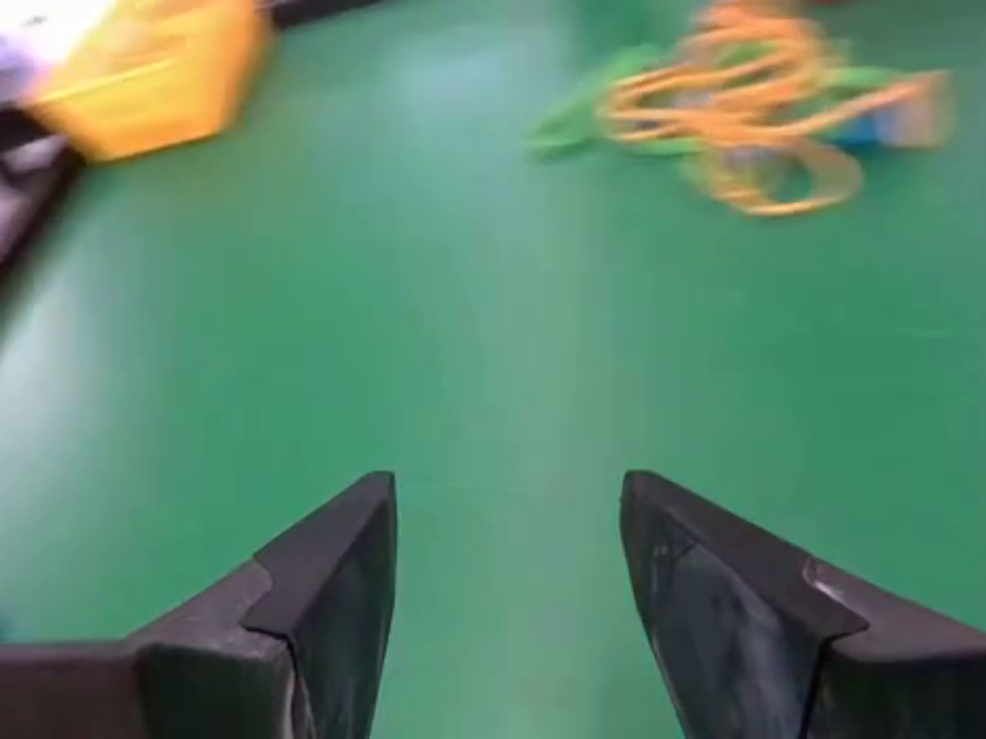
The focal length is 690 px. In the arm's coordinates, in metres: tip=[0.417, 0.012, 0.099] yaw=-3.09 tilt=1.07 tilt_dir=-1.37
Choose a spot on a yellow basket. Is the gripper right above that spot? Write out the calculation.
Yellow basket: at (146, 91)
Spot straight below the gripper: (583, 692)
Gap right in the picture ~ -0.210 m
Gap up in the picture ~ 0.343 m
Picture right, in the arm's axes = (cos(yaw), sin(yaw)) = (cos(-3.09), sin(-3.09)) = (-0.999, -0.052)
Picture up, in the arm's axes = (-sin(yaw), cos(yaw)) = (0.052, -0.999)
Move = gap right * picture right + gap up * picture up = -0.210 * (-0.999, -0.052) + 0.343 * (0.052, -0.999) = (0.228, -0.332) m
Target = tip + move = (0.417, 0.012) + (0.228, -0.332) = (0.645, -0.320) m
Length of the move = sqrt(0.228**2 + (-0.332)**2) = 0.403 m
Lined up (within 0.02 m)? 0.403 >= 0.02, so no
